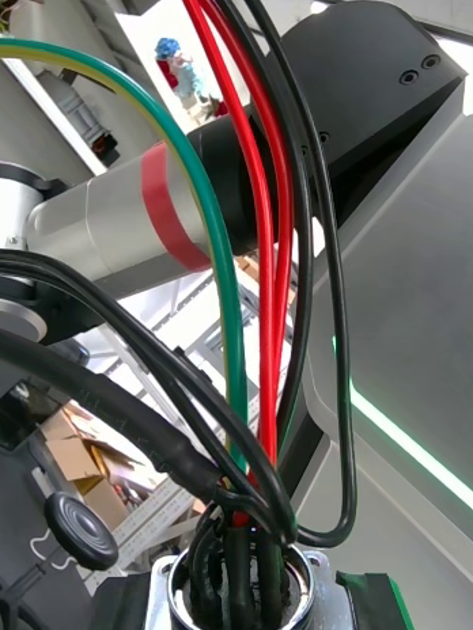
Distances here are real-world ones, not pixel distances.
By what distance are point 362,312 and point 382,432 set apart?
4.2cm

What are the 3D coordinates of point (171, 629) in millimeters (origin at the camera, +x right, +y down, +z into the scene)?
(-11, 54, 88)

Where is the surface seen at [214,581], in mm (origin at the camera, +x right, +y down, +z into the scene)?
(-4, 49, 94)

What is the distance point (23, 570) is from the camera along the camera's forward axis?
86.15 inches

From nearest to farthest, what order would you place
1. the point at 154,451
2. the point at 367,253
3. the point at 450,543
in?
the point at 154,451 < the point at 450,543 < the point at 367,253

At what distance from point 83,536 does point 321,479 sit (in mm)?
1870

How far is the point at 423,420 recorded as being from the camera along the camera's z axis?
6.31 inches

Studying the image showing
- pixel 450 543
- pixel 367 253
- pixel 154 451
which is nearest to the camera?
pixel 154 451

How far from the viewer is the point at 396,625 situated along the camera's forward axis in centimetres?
9.2

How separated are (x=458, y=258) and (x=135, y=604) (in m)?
0.135

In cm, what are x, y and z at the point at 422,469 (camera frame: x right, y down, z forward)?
(5.6, 4.7, 15.7)

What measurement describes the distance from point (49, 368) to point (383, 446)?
0.116 metres

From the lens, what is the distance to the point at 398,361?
0.171 meters

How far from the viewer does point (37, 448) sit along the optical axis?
287.2 cm

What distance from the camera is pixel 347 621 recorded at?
94 millimetres

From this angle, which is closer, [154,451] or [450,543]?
[154,451]

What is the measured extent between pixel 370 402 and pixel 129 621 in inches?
4.10

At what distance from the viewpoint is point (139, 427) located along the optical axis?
89 millimetres

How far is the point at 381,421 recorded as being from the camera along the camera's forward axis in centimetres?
17.0

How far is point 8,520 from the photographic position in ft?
7.833

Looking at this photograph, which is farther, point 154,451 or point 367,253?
point 367,253
